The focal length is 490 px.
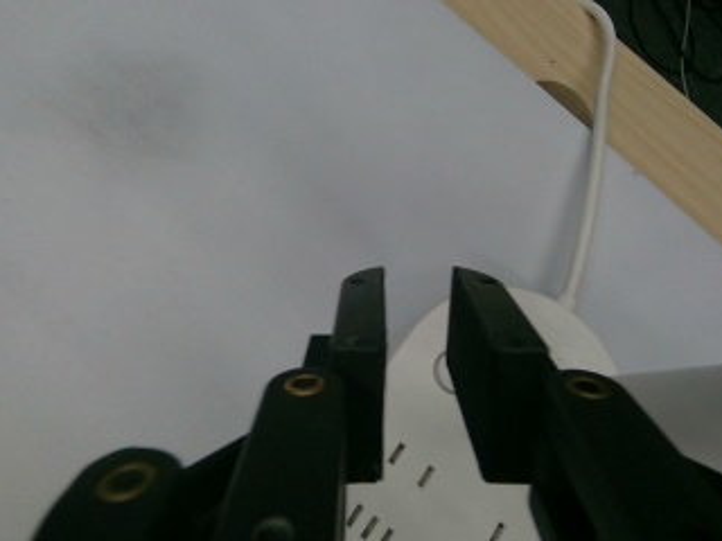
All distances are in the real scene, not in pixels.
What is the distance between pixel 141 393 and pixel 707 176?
31.5 centimetres

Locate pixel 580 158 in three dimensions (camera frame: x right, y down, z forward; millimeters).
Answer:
(117, -59, 258)

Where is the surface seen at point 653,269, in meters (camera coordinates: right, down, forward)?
(0.147, -0.001, 0.244)

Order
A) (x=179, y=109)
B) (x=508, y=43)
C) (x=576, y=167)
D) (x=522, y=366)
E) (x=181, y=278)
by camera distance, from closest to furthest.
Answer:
(x=522, y=366)
(x=181, y=278)
(x=179, y=109)
(x=576, y=167)
(x=508, y=43)

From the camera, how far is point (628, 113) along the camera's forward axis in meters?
0.297

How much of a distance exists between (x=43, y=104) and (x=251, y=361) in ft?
0.469

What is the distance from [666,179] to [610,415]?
0.865ft

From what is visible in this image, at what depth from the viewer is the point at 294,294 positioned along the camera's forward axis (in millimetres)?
207

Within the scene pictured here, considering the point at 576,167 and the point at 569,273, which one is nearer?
the point at 569,273

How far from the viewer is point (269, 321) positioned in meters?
0.202

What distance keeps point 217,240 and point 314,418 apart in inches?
6.19

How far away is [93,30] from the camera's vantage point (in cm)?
22.5

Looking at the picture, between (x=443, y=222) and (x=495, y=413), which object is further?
(x=443, y=222)

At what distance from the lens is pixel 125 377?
187mm

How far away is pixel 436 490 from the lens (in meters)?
0.170

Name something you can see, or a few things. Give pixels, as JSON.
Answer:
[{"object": "white cable", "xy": [596, 170]}, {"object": "small round button", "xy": [443, 370]}]

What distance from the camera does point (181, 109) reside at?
0.728 ft

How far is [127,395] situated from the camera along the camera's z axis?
0.607 feet
